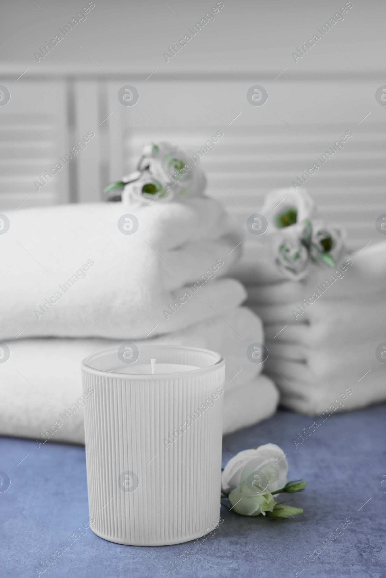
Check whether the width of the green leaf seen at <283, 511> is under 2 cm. Yep.
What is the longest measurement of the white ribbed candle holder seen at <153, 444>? Approx. 10.6 cm.
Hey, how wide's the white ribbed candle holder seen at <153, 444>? Approx. 7.1 cm.
